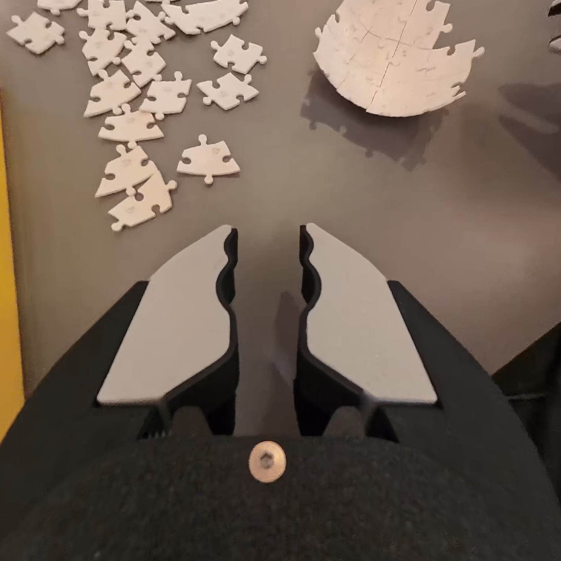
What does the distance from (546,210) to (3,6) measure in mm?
416

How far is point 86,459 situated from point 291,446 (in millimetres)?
36

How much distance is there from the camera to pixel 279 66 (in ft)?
0.692

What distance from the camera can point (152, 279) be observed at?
93 millimetres

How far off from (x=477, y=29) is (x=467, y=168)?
0.428 ft

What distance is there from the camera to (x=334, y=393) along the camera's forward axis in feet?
0.232

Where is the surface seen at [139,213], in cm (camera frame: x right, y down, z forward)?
(-8.9, -4.3, 18.2)

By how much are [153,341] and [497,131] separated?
273 mm

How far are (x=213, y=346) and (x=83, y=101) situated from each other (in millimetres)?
216

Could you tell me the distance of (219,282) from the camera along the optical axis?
9.3cm

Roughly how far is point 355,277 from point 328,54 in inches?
7.23

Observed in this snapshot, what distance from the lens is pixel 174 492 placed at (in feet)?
0.159

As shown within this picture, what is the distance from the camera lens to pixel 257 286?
0.612 feet

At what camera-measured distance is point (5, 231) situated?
168mm

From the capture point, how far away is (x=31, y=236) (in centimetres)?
17.5

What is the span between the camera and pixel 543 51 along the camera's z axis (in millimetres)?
238

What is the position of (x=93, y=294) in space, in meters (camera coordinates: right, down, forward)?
(-0.110, 0.007, 0.175)

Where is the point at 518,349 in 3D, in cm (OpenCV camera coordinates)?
(14.6, 4.1, 19.8)
